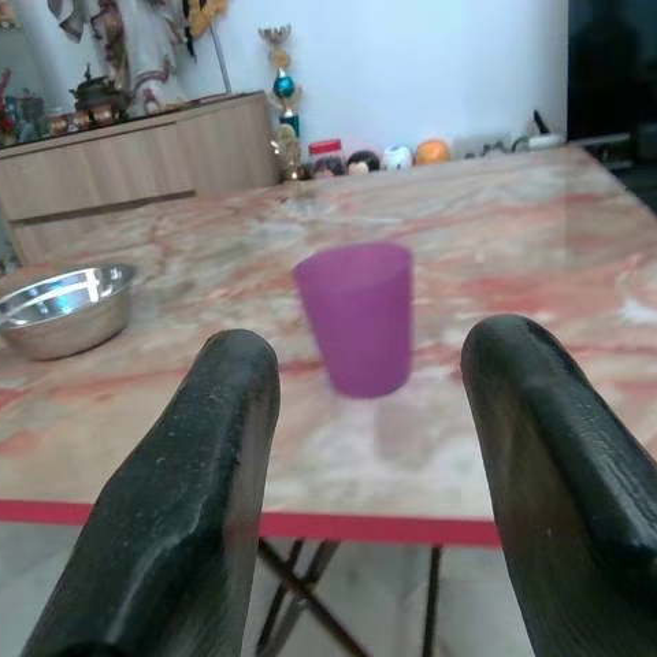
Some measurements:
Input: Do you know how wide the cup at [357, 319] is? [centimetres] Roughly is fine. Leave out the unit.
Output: 6
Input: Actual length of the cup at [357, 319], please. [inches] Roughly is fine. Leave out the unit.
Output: 4
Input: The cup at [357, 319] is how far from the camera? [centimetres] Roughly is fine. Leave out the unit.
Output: 32
